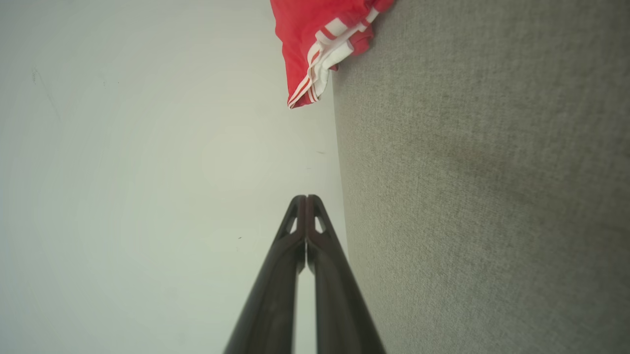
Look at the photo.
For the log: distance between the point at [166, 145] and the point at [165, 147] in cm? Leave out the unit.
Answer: 0.4
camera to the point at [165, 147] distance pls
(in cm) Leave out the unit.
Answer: 39.3
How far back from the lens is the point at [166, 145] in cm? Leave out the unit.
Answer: 39.3
